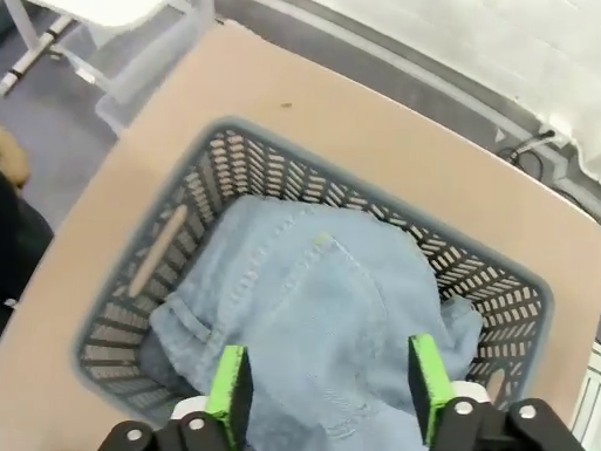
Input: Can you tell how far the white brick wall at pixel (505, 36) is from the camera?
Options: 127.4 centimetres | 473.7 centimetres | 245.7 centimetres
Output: 127.4 centimetres
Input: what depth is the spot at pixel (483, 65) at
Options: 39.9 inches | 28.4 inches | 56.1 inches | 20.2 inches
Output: 56.1 inches
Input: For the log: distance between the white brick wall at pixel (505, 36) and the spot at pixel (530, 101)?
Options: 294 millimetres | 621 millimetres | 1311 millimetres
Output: 294 millimetres
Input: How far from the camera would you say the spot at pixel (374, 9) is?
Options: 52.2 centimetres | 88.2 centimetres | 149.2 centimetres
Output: 149.2 centimetres
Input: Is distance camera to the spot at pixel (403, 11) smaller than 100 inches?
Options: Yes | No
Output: Yes
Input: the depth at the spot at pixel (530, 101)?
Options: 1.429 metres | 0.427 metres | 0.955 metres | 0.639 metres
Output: 1.429 metres
